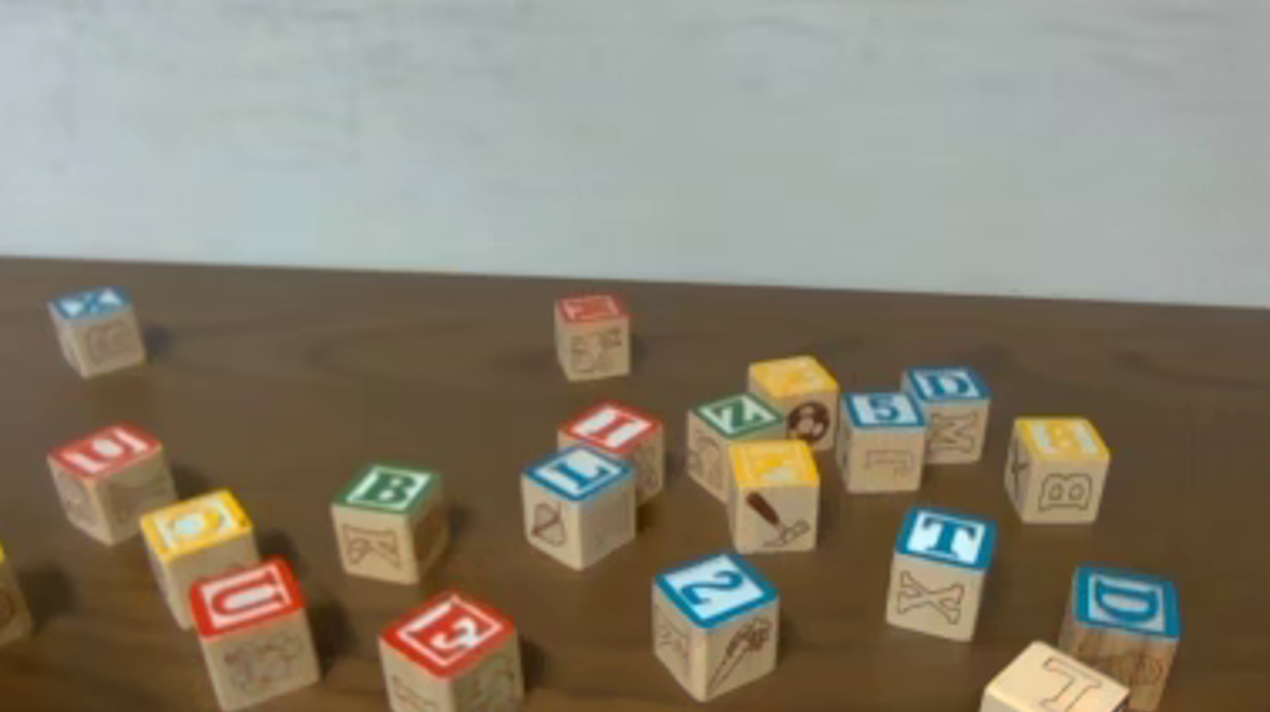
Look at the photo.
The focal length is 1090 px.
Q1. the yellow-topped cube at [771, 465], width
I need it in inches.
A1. Somewhere near 1.2 inches.

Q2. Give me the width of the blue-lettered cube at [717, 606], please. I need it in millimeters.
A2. roughly 41 millimeters

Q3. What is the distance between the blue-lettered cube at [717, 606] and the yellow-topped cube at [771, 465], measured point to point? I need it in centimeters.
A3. Approximately 8.3 centimeters.

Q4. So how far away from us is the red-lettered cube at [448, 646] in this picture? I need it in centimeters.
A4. Maybe 31.4 centimeters.

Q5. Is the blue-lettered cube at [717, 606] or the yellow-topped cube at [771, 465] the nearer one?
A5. The blue-lettered cube is in front.

